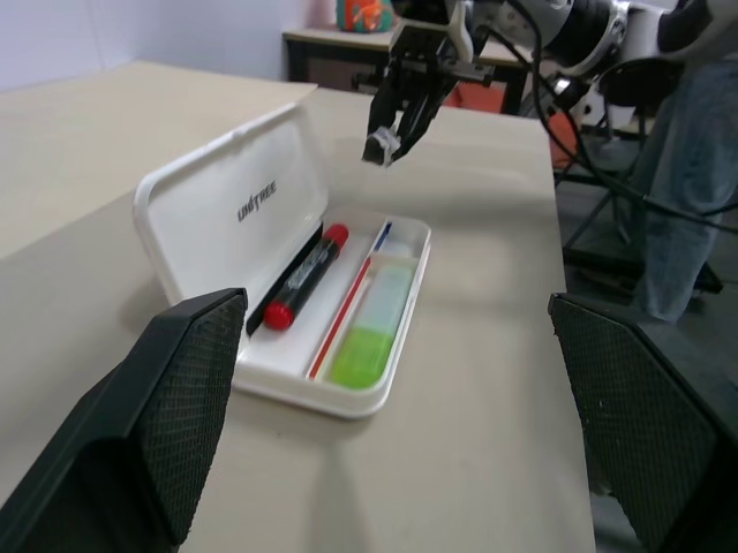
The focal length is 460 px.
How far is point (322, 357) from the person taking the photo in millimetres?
245

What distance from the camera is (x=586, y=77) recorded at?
39.4 centimetres

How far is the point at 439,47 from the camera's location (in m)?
0.316

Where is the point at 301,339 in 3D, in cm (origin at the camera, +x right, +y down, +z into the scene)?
(-3.8, 3.4, 26.2)

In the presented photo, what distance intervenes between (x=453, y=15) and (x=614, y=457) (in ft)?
1.006

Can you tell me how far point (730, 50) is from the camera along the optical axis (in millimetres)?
345

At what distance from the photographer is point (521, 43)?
0.373 metres

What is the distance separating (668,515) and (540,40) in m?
0.395

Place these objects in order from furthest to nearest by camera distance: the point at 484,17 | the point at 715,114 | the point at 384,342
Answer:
1. the point at 715,114
2. the point at 484,17
3. the point at 384,342

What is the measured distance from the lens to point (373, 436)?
216mm

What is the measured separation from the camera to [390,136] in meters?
0.334

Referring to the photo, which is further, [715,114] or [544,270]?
[715,114]

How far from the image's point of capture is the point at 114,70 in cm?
82.3

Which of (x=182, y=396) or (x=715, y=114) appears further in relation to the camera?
(x=715, y=114)

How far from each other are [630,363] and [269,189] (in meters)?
0.232

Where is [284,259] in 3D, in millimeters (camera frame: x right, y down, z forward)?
(-53, -13, 285)

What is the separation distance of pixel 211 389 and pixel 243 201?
180 mm

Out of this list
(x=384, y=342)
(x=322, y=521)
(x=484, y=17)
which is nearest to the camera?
(x=322, y=521)

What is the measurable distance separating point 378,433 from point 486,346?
0.097 m

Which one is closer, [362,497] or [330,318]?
[362,497]

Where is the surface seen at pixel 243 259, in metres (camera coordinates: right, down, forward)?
(-0.067, -0.011, 0.245)

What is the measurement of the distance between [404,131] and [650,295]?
110.2 cm

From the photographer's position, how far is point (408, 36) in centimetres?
32.7
